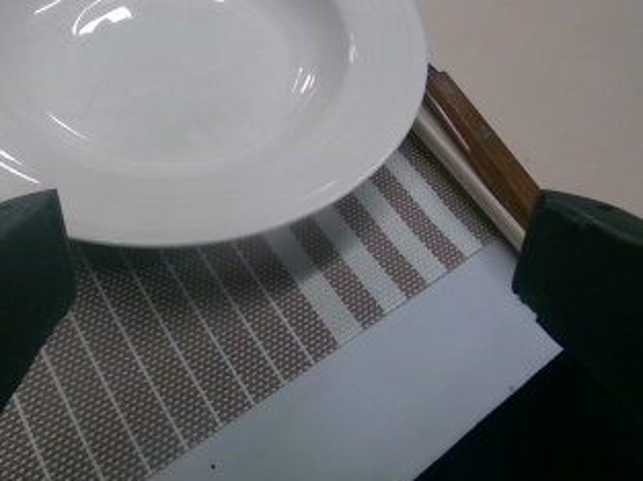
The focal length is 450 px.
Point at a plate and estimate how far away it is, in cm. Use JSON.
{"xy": [202, 114], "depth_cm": 19.2}
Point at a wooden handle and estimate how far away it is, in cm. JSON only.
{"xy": [506, 177], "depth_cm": 19.0}
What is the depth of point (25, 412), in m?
0.139
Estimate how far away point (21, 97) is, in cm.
17.8
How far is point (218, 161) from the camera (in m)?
0.182
